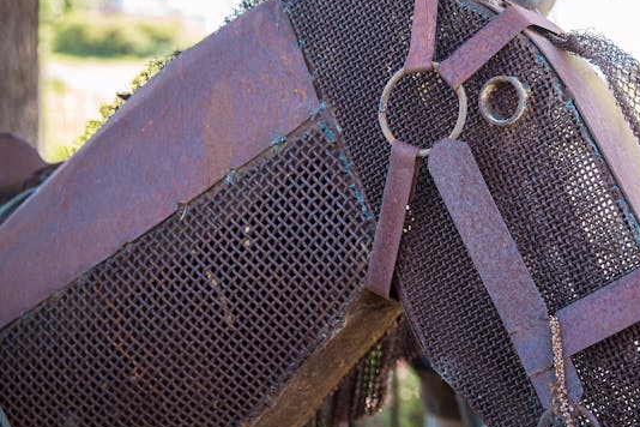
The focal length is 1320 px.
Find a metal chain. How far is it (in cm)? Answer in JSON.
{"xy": [561, 391], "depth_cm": 112.2}
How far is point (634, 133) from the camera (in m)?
1.211
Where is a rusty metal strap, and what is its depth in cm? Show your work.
Pixel: (497, 264)
Edge pixels: (440, 142), (574, 401)
Span in the image = √((574 − 440)² + (401 − 142)²) = 292 px
True span ≈ 25.5 cm
Depth = focal length × true span / span in the image = 1320 × 25.5 / 292 = 115.3 cm
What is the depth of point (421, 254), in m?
1.194
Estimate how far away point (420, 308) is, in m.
1.195
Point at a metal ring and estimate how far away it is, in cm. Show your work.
Pixel: (387, 98)
Edge pixels: (379, 101), (468, 114)
Span in the image = √((468 − 379)² + (114 − 101)²) = 90 px
True span ≈ 8.0 cm
Depth = focal length × true span / span in the image = 1320 × 8.0 / 90 = 117.3 cm
